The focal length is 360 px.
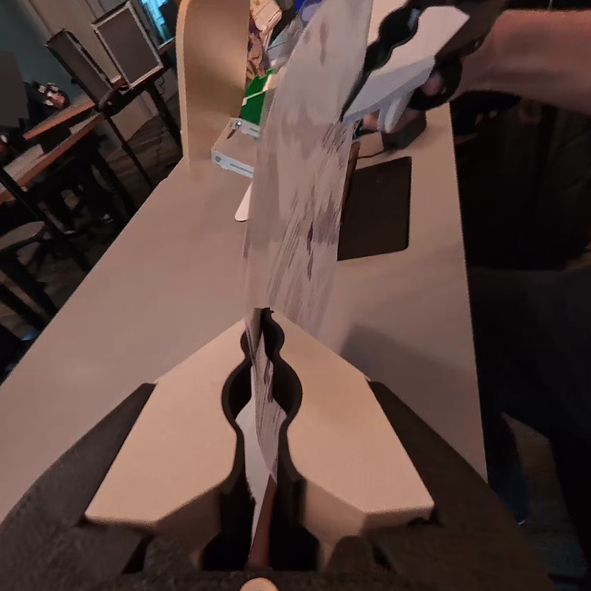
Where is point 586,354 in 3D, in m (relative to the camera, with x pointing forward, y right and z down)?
(0.433, 0.325, 0.071)

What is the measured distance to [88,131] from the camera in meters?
2.238

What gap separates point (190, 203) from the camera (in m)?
0.887

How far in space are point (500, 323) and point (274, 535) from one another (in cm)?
41.4

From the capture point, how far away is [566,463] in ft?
1.551

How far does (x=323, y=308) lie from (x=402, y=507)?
24.8cm

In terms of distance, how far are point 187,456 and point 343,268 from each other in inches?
17.89

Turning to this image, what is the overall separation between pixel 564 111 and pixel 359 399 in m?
1.354

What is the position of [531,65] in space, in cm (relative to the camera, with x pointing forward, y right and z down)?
(34.8, 19.0, -18.2)

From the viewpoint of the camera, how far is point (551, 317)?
47.9cm

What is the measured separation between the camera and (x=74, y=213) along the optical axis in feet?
11.169

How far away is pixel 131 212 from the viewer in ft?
8.772

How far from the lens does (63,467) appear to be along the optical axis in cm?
6.5

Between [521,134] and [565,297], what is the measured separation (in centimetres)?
86.9

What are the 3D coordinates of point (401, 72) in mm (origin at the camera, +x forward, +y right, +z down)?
(250, 62, -131)

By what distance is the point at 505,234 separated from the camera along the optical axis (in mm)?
1271

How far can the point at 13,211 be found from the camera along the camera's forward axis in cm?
173.5

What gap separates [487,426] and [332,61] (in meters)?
0.666
